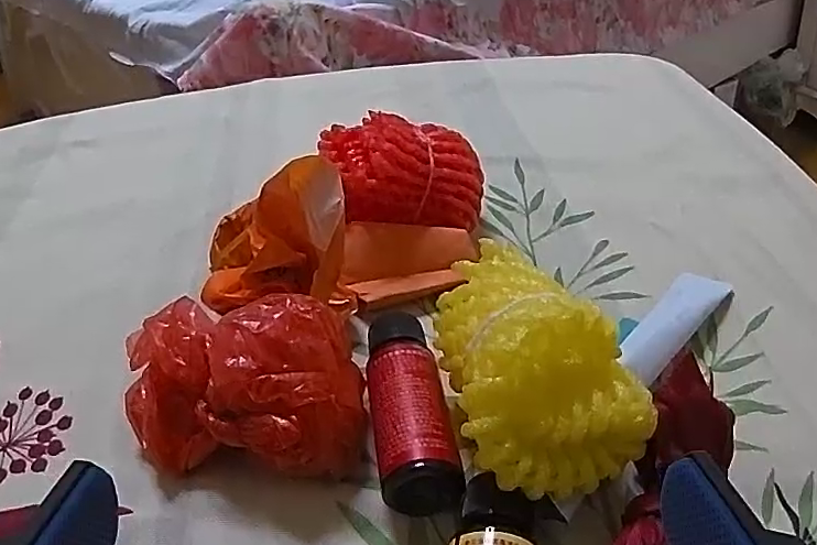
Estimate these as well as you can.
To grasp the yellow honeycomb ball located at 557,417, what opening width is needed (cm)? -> Measured across, the yellow honeycomb ball located at 557,417 comes to 4.5 centimeters.
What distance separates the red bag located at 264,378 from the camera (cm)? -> The red bag located at 264,378 lies at roughly 18.3 centimeters from the camera.
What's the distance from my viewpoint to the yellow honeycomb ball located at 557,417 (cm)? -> The yellow honeycomb ball located at 557,417 is at a depth of 16.5 centimeters.
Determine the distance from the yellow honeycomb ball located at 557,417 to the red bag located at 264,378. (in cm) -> Straight-line distance, the yellow honeycomb ball located at 557,417 to the red bag located at 264,378: 7.9 centimeters.
